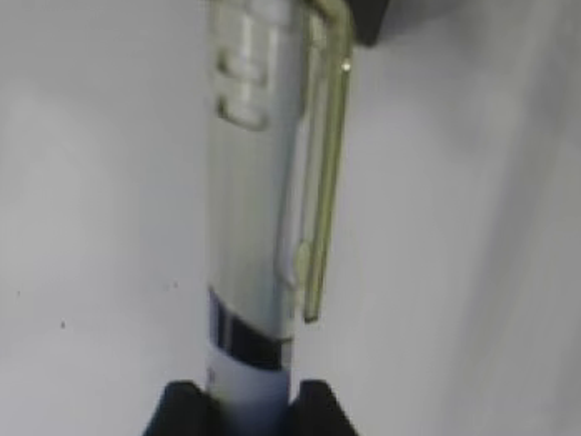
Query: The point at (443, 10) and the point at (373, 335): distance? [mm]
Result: 106 mm
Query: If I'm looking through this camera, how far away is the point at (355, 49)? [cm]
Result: 26.7 cm
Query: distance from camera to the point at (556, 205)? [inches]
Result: 10.4 in
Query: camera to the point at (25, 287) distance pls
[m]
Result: 0.265 m
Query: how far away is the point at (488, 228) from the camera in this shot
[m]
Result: 0.263 m
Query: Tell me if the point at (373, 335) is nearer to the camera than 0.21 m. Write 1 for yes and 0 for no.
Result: 0
